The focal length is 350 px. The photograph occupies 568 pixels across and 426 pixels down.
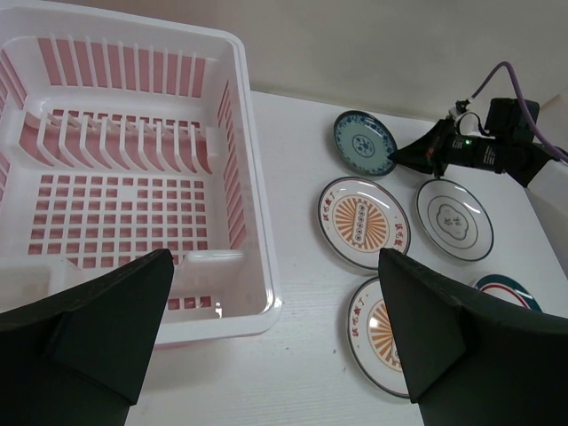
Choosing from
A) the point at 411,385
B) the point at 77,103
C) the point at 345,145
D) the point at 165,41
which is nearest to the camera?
the point at 411,385

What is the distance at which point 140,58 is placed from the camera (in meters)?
0.500

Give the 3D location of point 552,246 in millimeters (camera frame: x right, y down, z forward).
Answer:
(608, 65, 785)

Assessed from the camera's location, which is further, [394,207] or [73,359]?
[394,207]

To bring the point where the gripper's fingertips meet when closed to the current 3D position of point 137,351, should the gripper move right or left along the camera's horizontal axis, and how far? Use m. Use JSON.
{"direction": "left", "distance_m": 0.043}

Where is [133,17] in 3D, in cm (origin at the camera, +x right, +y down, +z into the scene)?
(-20.5, -26.9, 46.1)

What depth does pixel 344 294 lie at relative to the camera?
536 millimetres

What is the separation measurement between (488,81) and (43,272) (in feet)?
2.747

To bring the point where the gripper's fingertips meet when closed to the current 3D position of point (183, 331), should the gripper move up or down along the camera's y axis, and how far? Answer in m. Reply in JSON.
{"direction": "down", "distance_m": 0.082}

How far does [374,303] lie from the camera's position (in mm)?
539

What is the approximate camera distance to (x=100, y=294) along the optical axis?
3.68 inches

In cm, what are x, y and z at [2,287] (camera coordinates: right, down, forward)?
(-25.8, 6.3, 31.2)

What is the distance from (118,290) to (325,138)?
61.9 cm

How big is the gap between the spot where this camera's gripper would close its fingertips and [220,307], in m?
0.339

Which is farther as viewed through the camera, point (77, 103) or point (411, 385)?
point (77, 103)

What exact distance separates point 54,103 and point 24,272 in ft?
1.019

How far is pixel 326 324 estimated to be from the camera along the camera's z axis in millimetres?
504

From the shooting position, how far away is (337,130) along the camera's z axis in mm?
689

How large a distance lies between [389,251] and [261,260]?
0.232m

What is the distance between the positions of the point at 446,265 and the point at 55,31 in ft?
2.290

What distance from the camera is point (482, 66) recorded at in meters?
0.699

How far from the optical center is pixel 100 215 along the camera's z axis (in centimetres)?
45.8

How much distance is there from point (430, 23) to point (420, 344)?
0.662m

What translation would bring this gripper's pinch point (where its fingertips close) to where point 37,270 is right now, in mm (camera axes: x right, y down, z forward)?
(-226, 33, 171)

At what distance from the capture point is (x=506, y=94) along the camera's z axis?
2.559ft

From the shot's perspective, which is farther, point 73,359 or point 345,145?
point 345,145

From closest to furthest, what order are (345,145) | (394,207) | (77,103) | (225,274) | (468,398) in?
(468,398), (225,274), (77,103), (394,207), (345,145)
